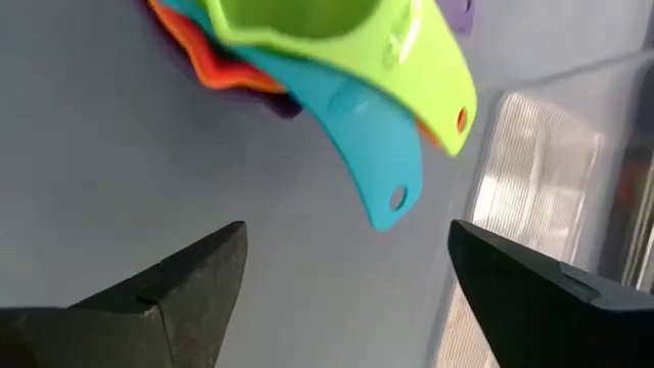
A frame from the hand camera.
Depth reading at the teal handle at (x=373, y=153)? Use m. A rough figure will do.
Answer:
Approximately 0.11 m.
Which is farther out, the point at (x=436, y=343) or the point at (x=367, y=109)?
Answer:
The point at (x=436, y=343) is further.
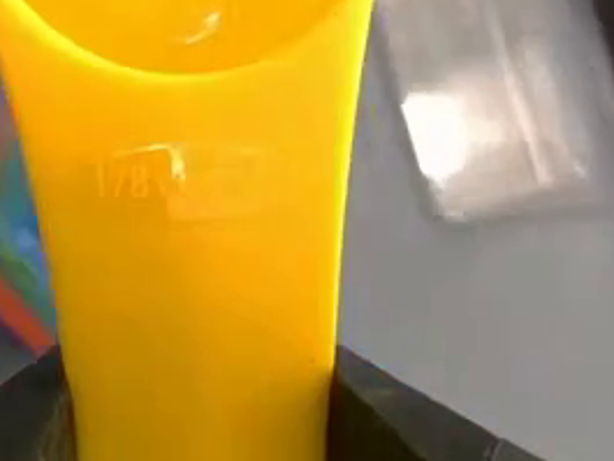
Depth reading at the point at (x=10, y=225)? Use m. A rough figure will do.
Answer:
Approximately 0.18 m.
Which is farther out, the point at (x=186, y=320) or the point at (x=496, y=15)?
Answer:
The point at (x=496, y=15) is further.
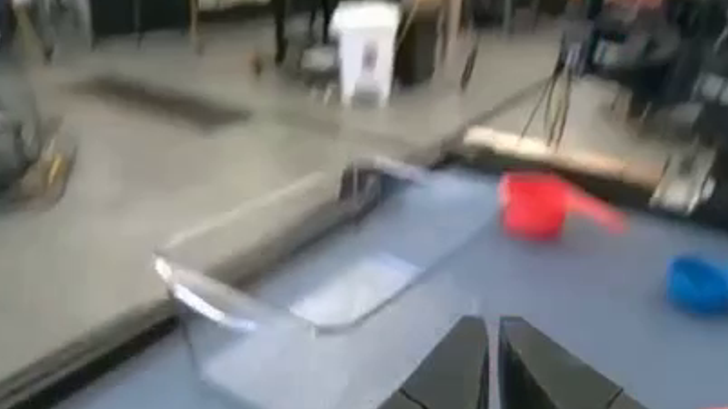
Depth reading at the point at (x=55, y=116)? Use m. A rough figure will do.
Answer:
Approximately 4.06 m.
Which is farther out, the basket at (x=308, y=299) or the point at (x=229, y=60)?
Answer:
The point at (x=229, y=60) is further.
